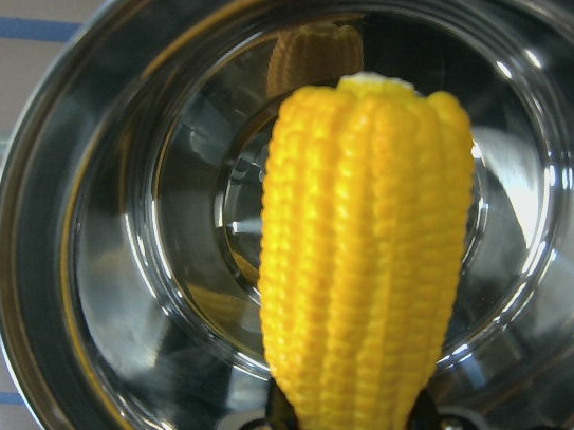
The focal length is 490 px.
Find the distance between the spot at (x=397, y=378) and the camera. I need it in inches. -> 4.4 inches
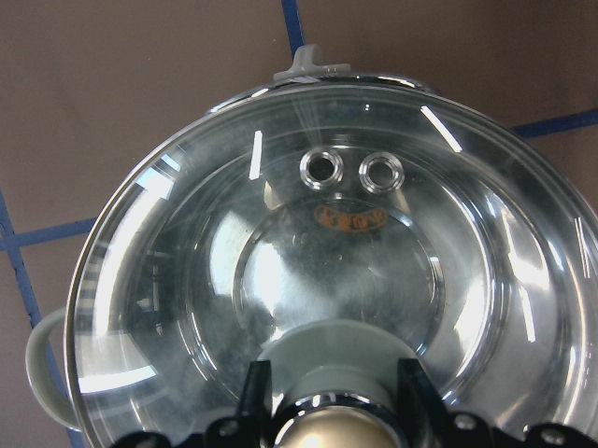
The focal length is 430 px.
Find the distance between the spot at (x=162, y=35) and the camera. I need it in inches. -> 11.6 inches
